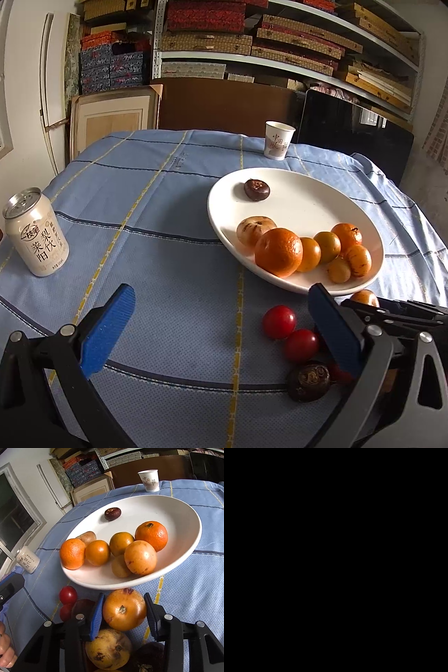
Where along the depth axis is the orange fruit at [124, 611], counting from the camera (m)?

0.093 meters or so.

Where along the depth axis is the table at [214, 581], counting from the camera (m)?

0.092 meters or so.

Where along the depth axis is the spot at pixel [82, 632], counting from the camera (m)?

0.064 meters or so.

